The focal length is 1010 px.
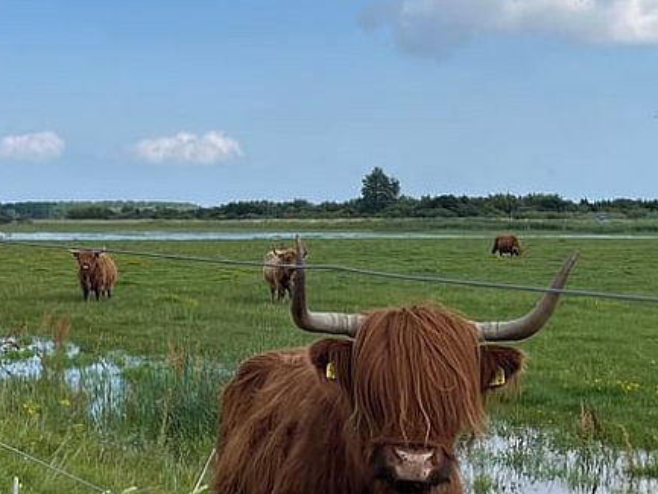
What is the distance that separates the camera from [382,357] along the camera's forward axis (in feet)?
12.4

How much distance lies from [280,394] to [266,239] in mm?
53660

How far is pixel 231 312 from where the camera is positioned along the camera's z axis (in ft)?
70.0

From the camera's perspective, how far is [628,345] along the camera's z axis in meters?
18.1

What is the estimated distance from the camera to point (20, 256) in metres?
44.0

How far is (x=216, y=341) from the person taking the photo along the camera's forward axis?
596 inches

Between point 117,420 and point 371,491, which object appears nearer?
point 371,491

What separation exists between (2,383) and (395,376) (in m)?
8.76

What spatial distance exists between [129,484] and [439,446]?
4.54 metres

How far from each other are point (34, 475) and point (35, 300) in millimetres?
18119

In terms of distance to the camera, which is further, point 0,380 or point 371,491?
point 0,380

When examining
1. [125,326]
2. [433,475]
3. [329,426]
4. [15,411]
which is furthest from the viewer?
[125,326]

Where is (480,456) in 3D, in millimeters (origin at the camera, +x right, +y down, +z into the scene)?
(1572, 2179, 10700)

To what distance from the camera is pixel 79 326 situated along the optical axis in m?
19.9

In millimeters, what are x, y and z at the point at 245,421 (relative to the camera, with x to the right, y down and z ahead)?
(-460, 959, 5564)

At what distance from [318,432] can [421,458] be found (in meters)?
1.00

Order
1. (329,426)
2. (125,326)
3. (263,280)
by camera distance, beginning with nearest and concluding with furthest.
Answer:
1. (329,426)
2. (125,326)
3. (263,280)

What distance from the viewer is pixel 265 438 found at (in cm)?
514

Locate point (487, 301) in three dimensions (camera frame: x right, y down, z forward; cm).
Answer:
(375, 130, 2447)

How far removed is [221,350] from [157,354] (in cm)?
312

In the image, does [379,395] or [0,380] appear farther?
[0,380]

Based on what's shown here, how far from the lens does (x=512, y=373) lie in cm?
406

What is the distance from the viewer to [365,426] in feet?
12.8
